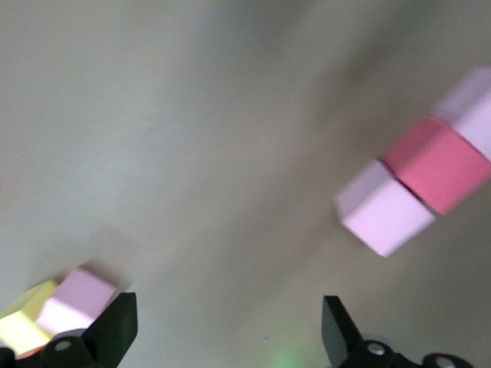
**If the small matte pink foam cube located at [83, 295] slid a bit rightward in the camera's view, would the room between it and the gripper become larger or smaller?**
smaller

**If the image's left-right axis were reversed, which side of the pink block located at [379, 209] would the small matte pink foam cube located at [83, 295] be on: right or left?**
right

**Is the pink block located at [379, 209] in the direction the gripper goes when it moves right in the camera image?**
yes

